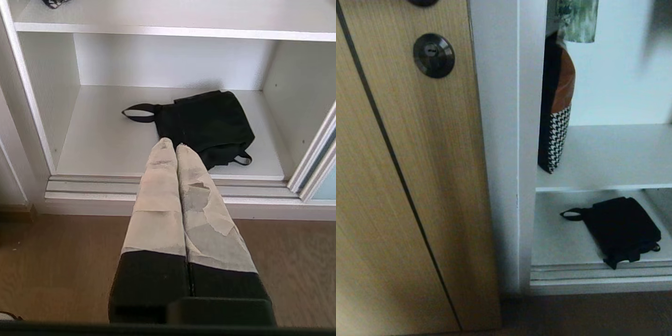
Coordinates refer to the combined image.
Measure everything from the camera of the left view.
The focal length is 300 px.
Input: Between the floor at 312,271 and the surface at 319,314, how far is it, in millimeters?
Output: ~106 mm
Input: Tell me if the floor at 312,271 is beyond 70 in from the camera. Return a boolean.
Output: false
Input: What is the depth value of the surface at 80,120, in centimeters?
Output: That's 102.0 cm.
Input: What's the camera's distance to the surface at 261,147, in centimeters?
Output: Looks like 98.8 cm.
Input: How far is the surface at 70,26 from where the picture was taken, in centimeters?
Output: 56.4 cm.
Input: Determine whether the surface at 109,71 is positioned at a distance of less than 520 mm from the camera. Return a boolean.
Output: false
